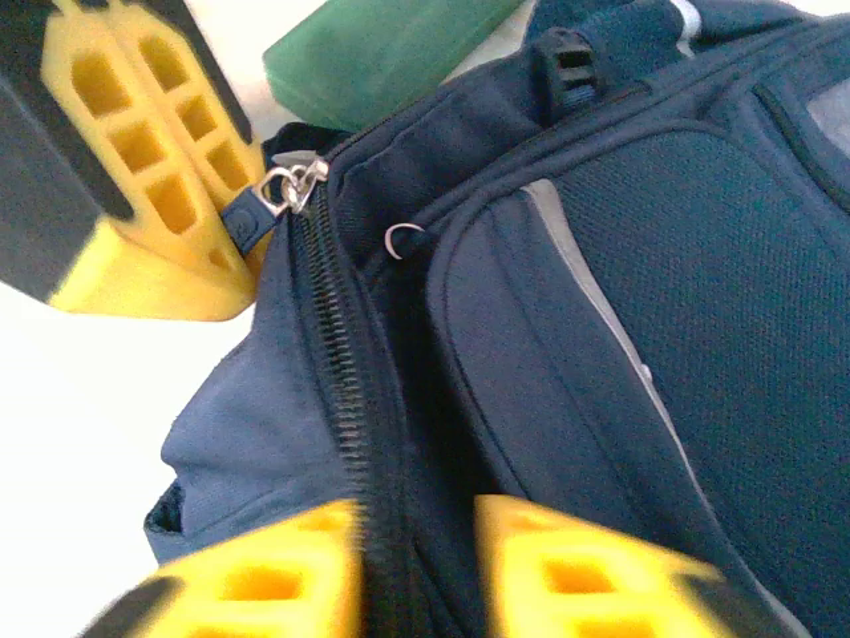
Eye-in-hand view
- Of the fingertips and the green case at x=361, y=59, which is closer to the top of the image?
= the green case at x=361, y=59
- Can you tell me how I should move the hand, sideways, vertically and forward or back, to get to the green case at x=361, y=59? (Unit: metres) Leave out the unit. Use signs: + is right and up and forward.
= [-0.032, 0.079, 0.233]
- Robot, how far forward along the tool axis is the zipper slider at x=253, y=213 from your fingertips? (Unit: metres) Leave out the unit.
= 0.045
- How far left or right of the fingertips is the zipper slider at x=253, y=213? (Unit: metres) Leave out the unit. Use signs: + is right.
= -0.038
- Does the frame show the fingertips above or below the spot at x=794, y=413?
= below
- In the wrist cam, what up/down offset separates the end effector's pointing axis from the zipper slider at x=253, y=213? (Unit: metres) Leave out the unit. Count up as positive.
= 0.045
